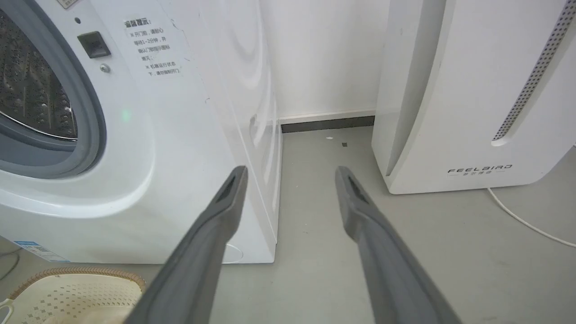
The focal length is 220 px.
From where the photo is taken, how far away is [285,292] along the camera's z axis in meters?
0.458

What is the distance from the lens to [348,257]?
0.493 m

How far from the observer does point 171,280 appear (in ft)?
0.187

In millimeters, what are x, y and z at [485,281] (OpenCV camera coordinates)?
(391, 240, 415)

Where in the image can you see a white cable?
(530,226)

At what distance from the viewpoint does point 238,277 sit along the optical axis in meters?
0.493

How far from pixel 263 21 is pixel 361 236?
665mm

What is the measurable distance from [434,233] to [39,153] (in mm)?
795

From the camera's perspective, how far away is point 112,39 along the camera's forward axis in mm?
198

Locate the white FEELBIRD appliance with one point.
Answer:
[477,90]

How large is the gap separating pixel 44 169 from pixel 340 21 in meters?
0.715

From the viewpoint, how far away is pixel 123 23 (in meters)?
0.172

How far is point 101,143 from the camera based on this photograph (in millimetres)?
290

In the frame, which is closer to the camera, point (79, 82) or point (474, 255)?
point (79, 82)

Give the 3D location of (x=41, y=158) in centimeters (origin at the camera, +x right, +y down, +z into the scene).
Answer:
(-39.9, -0.2, 34.2)

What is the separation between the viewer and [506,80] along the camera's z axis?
0.340 m

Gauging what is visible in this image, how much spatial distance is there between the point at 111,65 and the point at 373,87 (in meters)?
0.704

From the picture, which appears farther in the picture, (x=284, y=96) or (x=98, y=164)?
(x=284, y=96)

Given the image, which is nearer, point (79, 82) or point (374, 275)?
point (374, 275)
